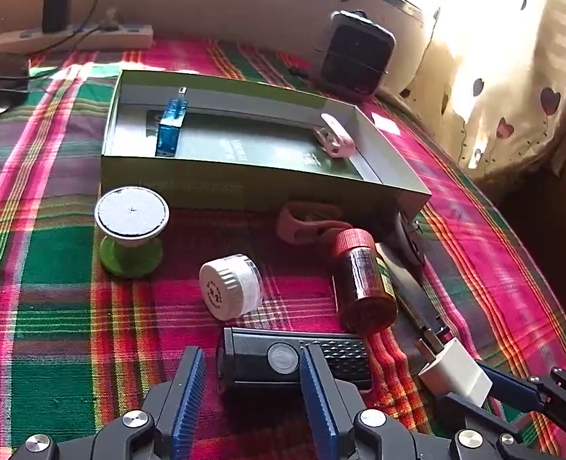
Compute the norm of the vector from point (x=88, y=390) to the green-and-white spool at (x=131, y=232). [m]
0.068
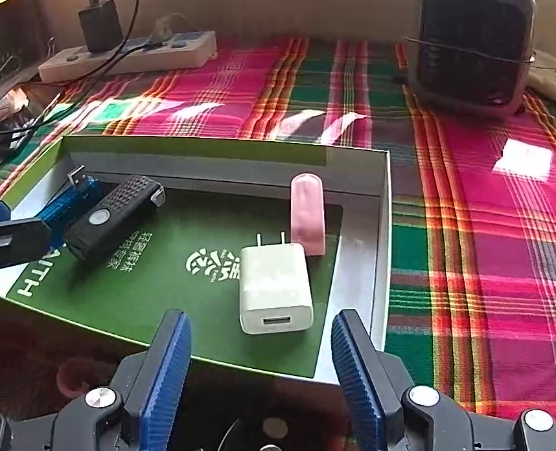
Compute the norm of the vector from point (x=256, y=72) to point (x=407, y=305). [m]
0.321
